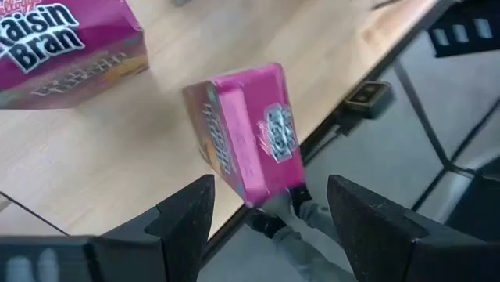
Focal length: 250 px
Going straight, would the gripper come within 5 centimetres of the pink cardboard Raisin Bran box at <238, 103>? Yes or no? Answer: Yes.
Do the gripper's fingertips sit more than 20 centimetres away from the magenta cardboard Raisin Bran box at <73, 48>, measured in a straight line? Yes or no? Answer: No.
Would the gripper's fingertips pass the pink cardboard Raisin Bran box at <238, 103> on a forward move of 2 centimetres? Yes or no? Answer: No.
